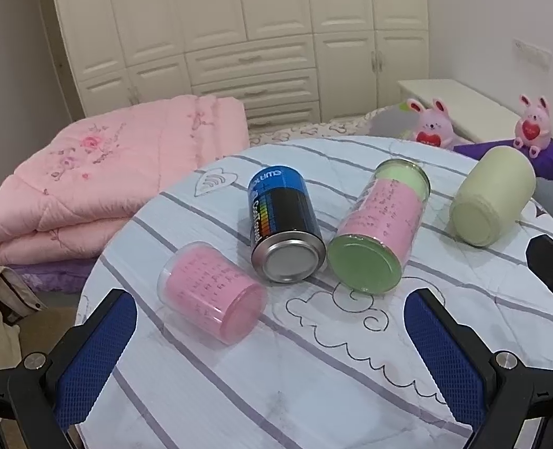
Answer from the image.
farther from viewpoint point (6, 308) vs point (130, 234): Point (6, 308).
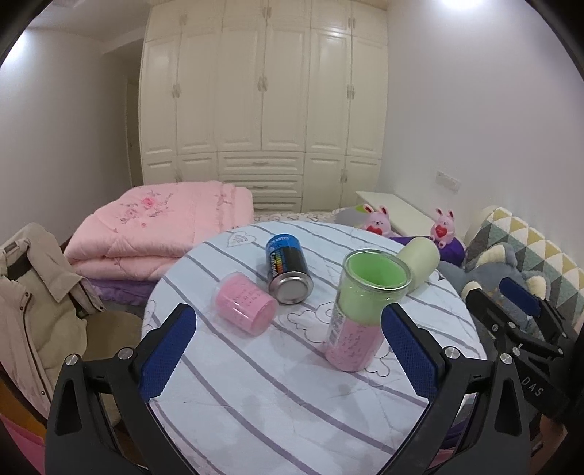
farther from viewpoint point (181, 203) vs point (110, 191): Point (110, 191).
